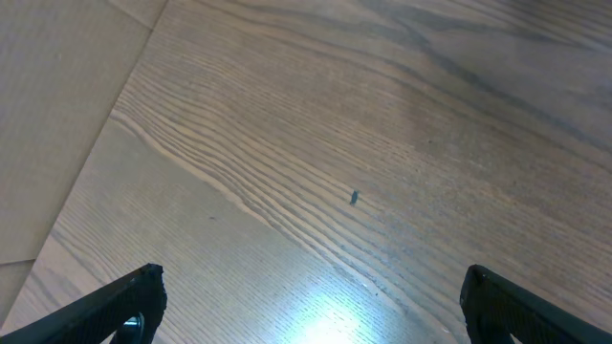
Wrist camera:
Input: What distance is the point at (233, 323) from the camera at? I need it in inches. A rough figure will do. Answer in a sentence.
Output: The camera is 13 inches from the point at (233, 323).
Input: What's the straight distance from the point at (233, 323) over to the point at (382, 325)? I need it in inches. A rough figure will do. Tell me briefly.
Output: Around 6 inches, point to point.
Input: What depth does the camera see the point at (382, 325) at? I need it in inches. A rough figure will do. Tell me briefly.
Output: Close to 12 inches.
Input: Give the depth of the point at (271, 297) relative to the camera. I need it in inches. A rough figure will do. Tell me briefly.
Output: About 13 inches.
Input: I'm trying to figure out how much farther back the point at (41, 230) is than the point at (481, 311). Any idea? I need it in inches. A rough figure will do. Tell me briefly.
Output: 14 inches.
